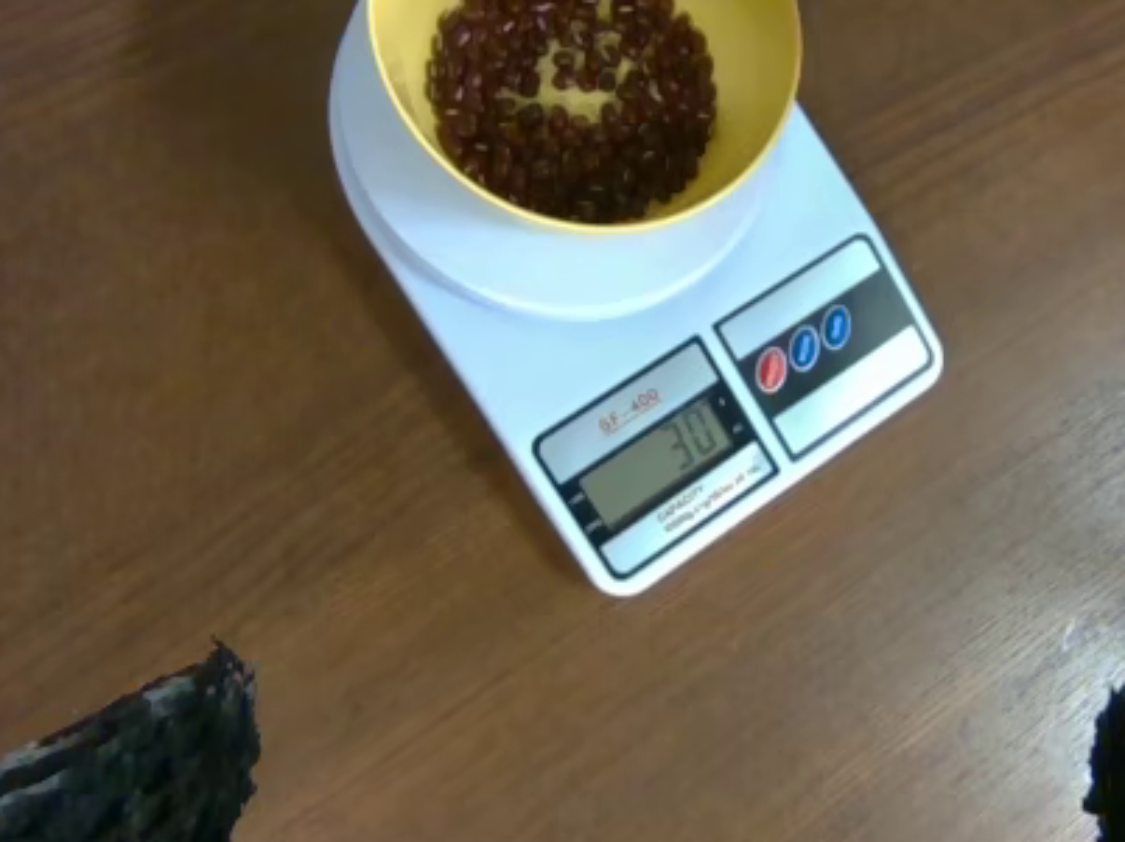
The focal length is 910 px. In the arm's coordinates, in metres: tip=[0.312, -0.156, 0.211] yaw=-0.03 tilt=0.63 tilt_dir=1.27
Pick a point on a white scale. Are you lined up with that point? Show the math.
White scale: at (684, 356)
Spot straight below the gripper: (562, 598)
Offset right in the picture ≈ 0.038 m
Offset up in the picture ≈ 0.082 m
Picture right, in the arm's axes = (cos(yaw), sin(yaw)) = (cos(-0.03), sin(-0.03)) = (1.000, -0.030)
Picture up, in the arm's axes = (-sin(yaw), cos(yaw)) = (0.030, 1.000)
Move = offset right * picture right + offset up * picture up = 0.038 * (1.000, -0.030) + 0.082 * (0.030, 1.000) = (0.040, 0.081) m
Target = tip + move = (0.312, -0.156) + (0.040, 0.081) = (0.352, -0.075) m
Distance to move = sqrt(0.040^2 + 0.081^2) = 0.090 m
Lined up (within 0.02 m)? 0.090 >= 0.02, so no
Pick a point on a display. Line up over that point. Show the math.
Display: at (684, 443)
Spot straight below the gripper: (562, 598)
Offset right in the picture ≈ 0.038 m
Offset up in the picture ≈ 0.053 m
Picture right, in the arm's axes = (cos(yaw), sin(yaw)) = (cos(-0.03), sin(-0.03)) = (1.000, -0.030)
Picture up, in the arm's axes = (-sin(yaw), cos(yaw)) = (0.030, 1.000)
Move = offset right * picture right + offset up * picture up = 0.038 * (1.000, -0.030) + 0.053 * (0.030, 1.000) = (0.040, 0.052) m
Target = tip + move = (0.312, -0.156) + (0.040, 0.052) = (0.352, -0.104) m
Distance to move = sqrt(0.040^2 + 0.052^2) = 0.066 m
Lined up before the move (within 0.02 m)? 0.066 >= 0.02, so no
